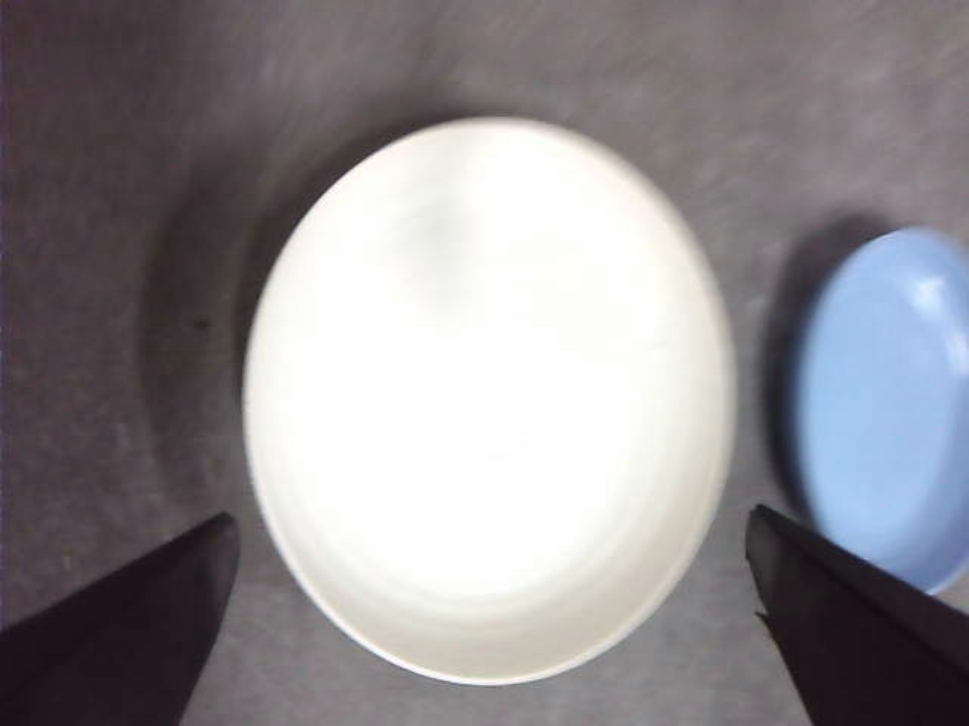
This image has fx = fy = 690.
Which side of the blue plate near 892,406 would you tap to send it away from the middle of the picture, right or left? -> Left
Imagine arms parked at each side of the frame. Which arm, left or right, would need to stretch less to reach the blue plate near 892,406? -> Right
